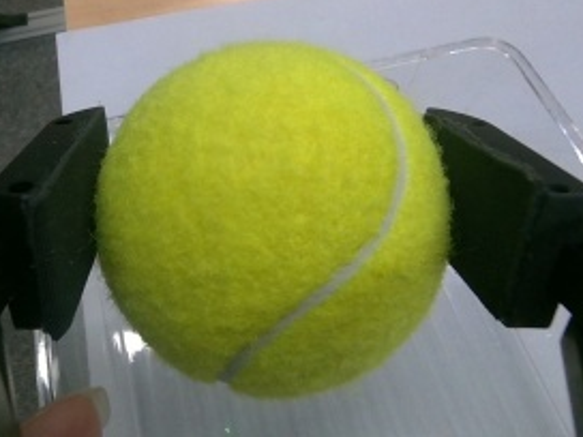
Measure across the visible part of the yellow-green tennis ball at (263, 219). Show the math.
True size ~ 6.8 cm
Edge pixels: (97, 219), (446, 219)
Apparent size = 446 - 97 = 349 px
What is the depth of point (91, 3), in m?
0.31
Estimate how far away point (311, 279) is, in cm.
7.7
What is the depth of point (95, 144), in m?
0.10
